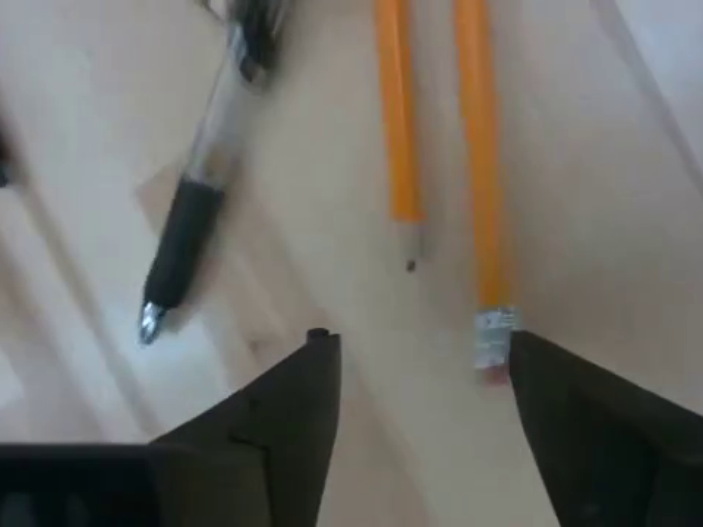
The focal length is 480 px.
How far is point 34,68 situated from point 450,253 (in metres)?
0.136

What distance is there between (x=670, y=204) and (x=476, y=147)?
0.042 metres

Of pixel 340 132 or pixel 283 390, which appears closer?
pixel 283 390

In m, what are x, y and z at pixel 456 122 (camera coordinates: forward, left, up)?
(0.107, -0.024, 0.032)

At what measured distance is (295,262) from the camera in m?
0.128

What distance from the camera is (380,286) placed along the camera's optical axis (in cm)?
12.1

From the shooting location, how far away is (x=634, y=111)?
0.094 m

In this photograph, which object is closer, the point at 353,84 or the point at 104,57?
the point at 353,84

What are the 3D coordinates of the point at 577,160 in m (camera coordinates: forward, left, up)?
(0.099, -0.049, 0.022)

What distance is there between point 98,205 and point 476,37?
118mm

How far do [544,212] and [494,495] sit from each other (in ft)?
0.239

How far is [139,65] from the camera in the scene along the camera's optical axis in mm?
135

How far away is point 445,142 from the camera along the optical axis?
0.356 ft

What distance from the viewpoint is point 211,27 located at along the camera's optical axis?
0.125m

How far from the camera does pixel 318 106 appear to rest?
0.118m

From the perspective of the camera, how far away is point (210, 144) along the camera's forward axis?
13.1cm

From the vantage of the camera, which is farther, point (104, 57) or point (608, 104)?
point (104, 57)

